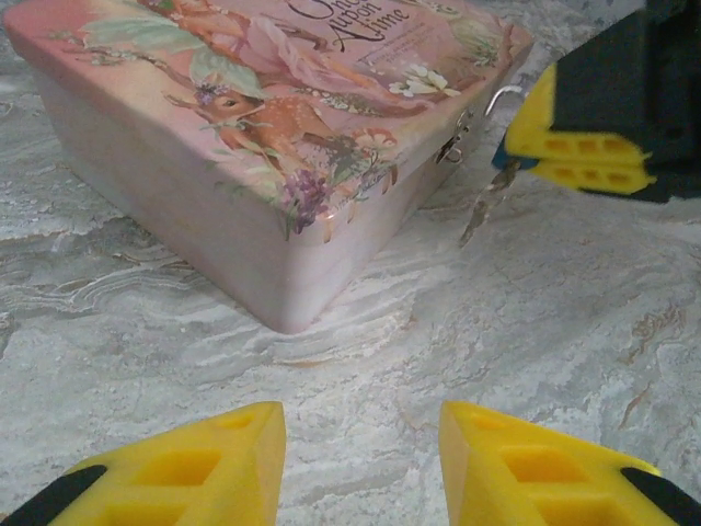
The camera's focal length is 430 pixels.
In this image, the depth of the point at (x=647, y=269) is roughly 12 in.
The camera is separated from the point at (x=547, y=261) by 11 in.
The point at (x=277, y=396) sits 8 in from the camera.
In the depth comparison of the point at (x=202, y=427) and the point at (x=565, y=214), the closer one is the point at (x=202, y=427).
